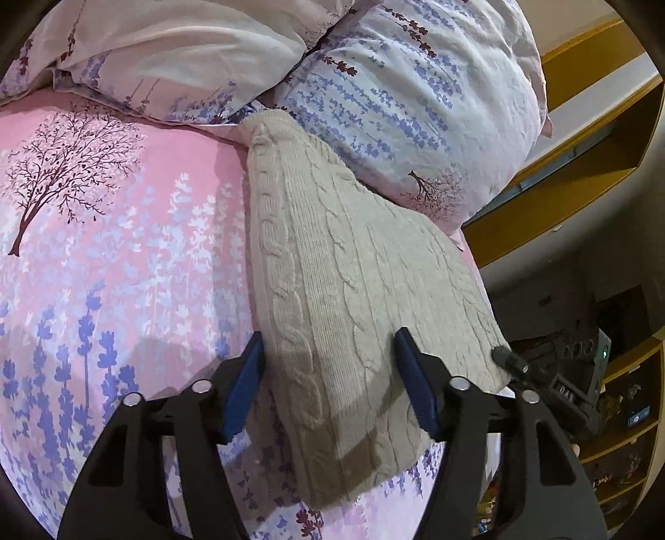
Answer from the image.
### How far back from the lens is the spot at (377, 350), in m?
approximately 0.111 metres

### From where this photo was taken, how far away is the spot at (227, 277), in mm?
approximately 128 millimetres

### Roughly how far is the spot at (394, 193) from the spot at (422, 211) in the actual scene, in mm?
approximately 63 millimetres

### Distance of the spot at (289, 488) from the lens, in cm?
approximately 9.2 centimetres

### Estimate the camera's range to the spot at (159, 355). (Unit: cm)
approximately 8.6 centimetres

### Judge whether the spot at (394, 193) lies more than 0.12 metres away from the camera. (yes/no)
yes

